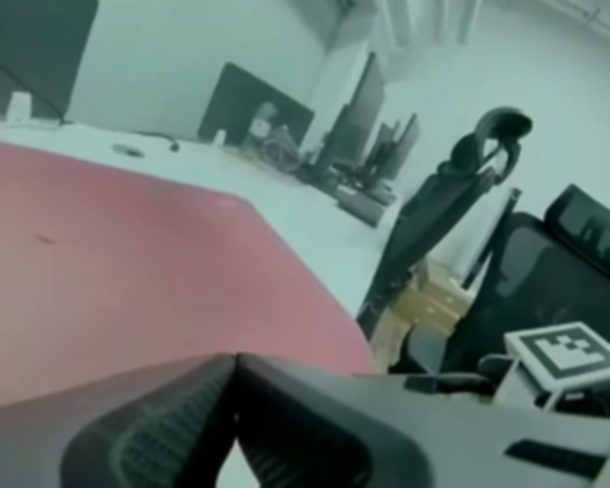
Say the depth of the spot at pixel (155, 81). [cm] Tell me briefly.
Depth: 85.2 centimeters.
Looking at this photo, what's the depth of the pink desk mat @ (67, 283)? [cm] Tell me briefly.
Close to 18.6 centimeters.
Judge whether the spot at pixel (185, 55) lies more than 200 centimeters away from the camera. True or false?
false
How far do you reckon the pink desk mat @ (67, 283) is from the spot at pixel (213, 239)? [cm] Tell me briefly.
Straight line: 19.8 centimeters.
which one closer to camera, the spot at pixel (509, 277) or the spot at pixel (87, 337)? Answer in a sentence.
The spot at pixel (87, 337) is nearer the lens.
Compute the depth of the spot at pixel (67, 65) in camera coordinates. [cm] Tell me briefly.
Approximately 36.8 centimeters.
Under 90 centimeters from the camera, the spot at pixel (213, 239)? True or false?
true
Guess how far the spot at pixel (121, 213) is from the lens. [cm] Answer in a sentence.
It's roughly 30.6 centimeters from the lens.
